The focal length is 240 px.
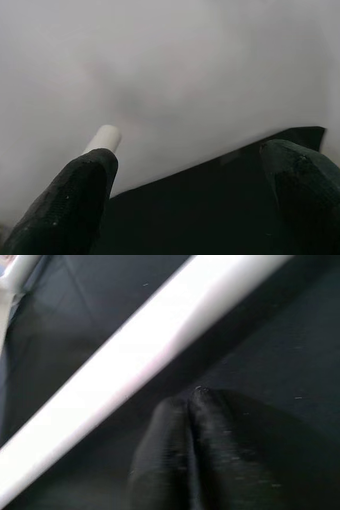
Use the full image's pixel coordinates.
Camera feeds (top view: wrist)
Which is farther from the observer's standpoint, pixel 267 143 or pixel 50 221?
pixel 267 143

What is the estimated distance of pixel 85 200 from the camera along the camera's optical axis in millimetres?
69

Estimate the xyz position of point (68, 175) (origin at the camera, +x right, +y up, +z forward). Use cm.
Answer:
(-3.1, -1.5, 7.2)

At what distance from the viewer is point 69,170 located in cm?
7.5

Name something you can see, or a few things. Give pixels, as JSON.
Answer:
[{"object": "white leg", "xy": [104, 139]}]

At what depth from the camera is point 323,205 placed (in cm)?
6.1

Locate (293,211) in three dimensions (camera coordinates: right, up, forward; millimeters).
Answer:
(38, -26, 71)

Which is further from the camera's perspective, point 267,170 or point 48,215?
point 267,170

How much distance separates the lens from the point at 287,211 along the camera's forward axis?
0.073 meters

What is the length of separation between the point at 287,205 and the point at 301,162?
0.014 m

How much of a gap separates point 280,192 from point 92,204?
6.1 centimetres

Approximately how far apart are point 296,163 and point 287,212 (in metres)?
0.016

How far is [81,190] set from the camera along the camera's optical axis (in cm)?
7.0

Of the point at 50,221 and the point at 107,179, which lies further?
the point at 107,179

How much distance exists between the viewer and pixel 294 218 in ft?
0.232

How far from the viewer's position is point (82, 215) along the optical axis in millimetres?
67

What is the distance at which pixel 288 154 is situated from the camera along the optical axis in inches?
3.16
